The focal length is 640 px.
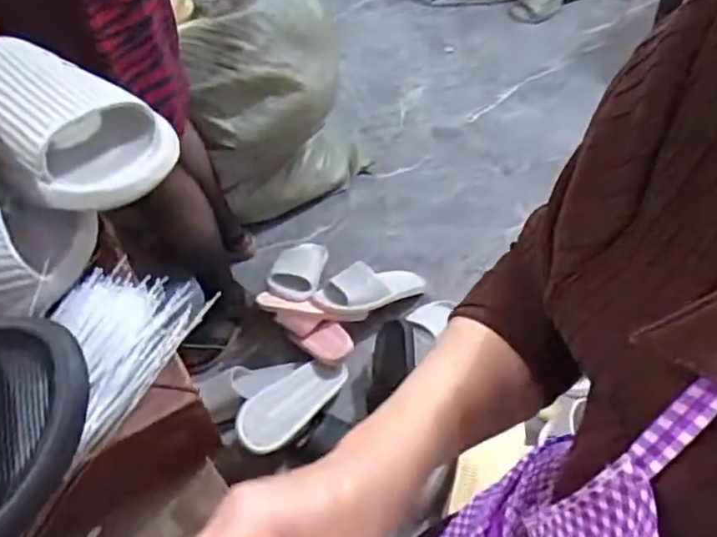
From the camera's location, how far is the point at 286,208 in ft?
5.762

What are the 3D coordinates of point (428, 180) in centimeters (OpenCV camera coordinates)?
(20.4, -25.2, 183.9)

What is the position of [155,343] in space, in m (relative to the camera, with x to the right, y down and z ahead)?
(-0.123, 0.046, 0.388)

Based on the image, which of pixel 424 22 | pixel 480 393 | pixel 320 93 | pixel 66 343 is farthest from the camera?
pixel 424 22

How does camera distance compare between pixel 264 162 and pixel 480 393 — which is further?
pixel 264 162

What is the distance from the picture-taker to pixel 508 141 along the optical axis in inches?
77.29

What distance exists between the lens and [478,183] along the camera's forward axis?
6.053ft

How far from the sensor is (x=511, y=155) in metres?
1.924

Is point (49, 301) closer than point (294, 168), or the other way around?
point (49, 301)

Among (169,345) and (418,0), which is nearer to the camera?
(169,345)

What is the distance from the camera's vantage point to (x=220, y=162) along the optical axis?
1550 mm

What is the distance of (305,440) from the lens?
1229 mm

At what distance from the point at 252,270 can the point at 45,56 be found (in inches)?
48.86

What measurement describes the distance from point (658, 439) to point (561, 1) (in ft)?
8.591

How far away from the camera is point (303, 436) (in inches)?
48.23

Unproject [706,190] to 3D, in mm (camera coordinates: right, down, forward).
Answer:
(111, -25, 201)

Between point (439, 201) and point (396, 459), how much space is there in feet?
4.939

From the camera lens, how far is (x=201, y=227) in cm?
138.7

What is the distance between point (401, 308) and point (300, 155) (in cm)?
55.3

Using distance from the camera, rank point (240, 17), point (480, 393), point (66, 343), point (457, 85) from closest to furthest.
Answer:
1. point (66, 343)
2. point (480, 393)
3. point (240, 17)
4. point (457, 85)

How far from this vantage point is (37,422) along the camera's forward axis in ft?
0.912

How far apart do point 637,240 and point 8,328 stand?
0.888 ft

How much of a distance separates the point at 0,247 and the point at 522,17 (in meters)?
2.406
